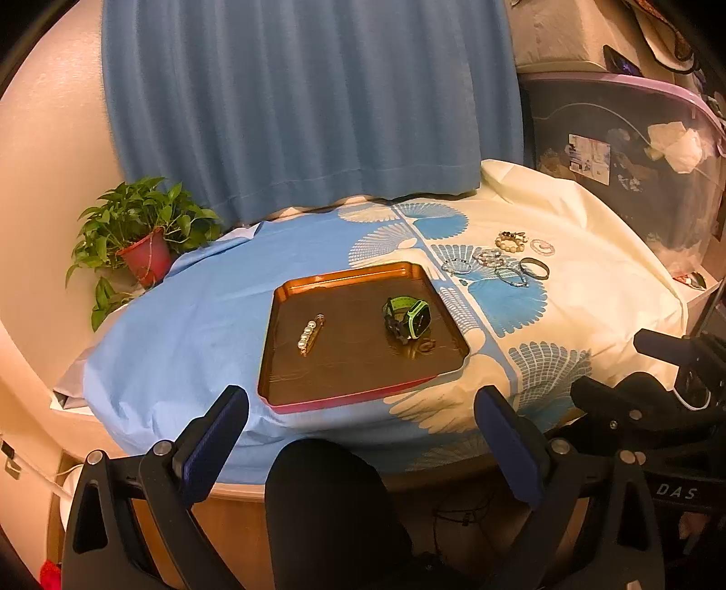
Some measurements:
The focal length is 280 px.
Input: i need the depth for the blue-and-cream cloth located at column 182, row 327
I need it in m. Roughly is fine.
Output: 0.44 metres
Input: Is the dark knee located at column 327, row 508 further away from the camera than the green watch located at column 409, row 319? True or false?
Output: False
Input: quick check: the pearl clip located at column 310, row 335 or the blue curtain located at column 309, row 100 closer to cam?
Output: The pearl clip
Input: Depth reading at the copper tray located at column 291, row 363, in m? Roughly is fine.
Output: 0.35 metres
